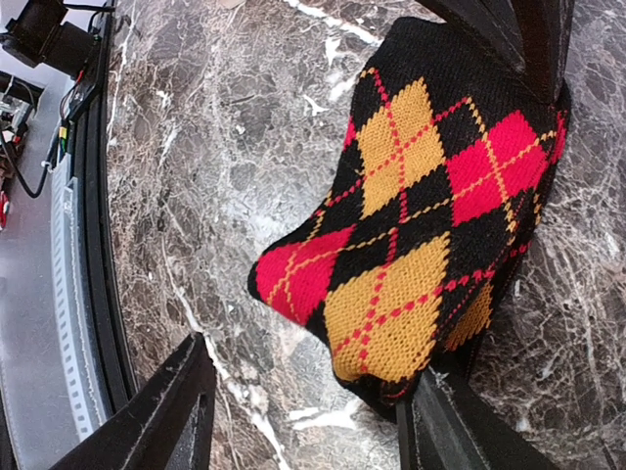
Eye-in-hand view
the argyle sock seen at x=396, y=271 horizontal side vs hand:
Right.
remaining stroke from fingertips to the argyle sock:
1.6 centimeters.
